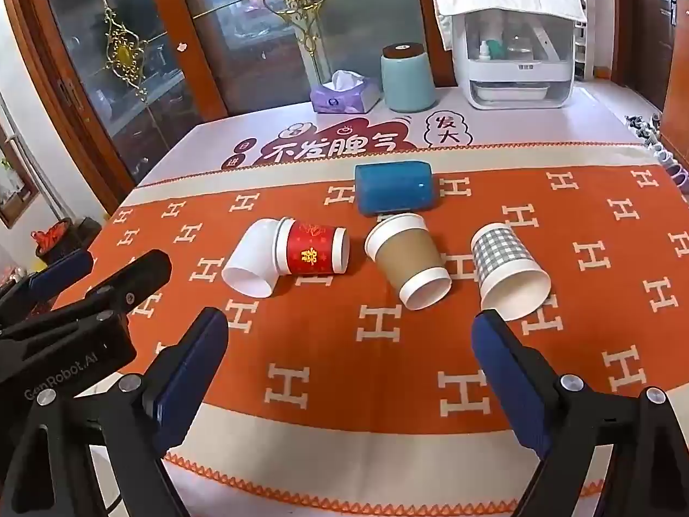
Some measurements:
Query: If the grey checked cup near (x=510, y=271) and the blue cup near (x=393, y=187) were packed into a tray keeping their left-to-right order from the photo, which end would the blue cup near (x=393, y=187) go in, left or right? Answer in JSON.
Result: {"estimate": "left"}
Query: If the gripper were directly over the white cup near (x=251, y=259) but should be over the brown cup near (x=409, y=260), which way should it shift to correct the error, left or right? Answer in JSON.
Result: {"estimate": "right"}
Query: If the grey checked cup near (x=510, y=271) were knocked directly away from the white cup near (x=251, y=259), would it slide toward the right or left edge of the picture? Answer in JSON.
Result: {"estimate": "right"}
Query: If you convert top-origin pixel y to y-up coordinates using y' = height - y, which has the smaller y', the grey checked cup near (x=510, y=271) or the blue cup near (x=393, y=187)? Answer in JSON.
Result: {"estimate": "the grey checked cup"}
